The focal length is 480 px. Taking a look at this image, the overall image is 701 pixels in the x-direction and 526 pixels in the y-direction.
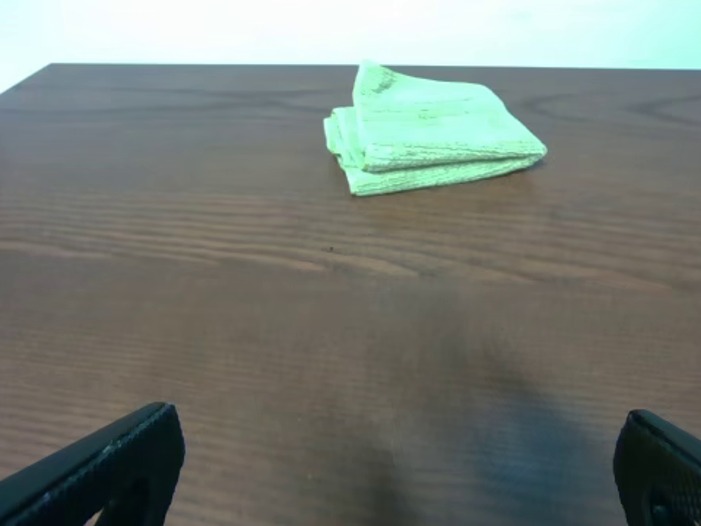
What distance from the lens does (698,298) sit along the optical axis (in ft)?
0.889

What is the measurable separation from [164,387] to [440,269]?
0.585 ft

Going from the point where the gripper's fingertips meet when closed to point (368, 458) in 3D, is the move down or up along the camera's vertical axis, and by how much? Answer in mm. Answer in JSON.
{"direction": "down", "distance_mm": 59}

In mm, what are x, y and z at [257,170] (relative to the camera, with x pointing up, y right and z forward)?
(80, -79, 421)

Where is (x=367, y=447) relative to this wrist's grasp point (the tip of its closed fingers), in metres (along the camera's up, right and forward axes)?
(-0.056, 0.000, 0.135)

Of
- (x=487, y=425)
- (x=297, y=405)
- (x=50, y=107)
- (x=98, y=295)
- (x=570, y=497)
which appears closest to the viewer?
(x=570, y=497)

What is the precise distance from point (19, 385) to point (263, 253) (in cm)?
15.6

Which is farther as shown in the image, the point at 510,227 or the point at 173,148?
the point at 173,148

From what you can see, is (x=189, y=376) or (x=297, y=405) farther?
(x=189, y=376)

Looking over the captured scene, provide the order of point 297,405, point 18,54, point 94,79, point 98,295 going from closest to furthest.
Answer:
point 297,405, point 98,295, point 94,79, point 18,54

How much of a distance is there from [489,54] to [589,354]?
1.431 feet

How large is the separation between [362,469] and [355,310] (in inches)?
3.87

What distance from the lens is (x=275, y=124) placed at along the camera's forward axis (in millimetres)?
479

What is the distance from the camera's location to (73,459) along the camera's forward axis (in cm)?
7.3

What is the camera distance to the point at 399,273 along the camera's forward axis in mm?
312

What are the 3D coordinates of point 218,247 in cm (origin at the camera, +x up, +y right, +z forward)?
(1.1, -9.3, 34.9)

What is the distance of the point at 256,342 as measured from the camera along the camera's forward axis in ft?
0.931

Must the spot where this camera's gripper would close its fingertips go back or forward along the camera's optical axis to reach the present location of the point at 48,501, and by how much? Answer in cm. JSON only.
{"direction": "back", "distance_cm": 2.9}

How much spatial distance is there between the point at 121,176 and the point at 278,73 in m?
0.233

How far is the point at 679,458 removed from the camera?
7.0 centimetres

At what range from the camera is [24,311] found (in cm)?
32.2

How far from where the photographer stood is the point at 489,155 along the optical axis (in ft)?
1.189

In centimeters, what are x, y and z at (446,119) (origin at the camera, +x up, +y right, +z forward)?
(12.0, 8.0, 39.0)

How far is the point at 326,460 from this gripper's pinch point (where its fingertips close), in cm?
14.7

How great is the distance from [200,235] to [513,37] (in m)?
0.432

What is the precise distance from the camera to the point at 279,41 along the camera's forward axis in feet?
1.965

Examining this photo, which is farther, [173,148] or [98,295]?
[173,148]
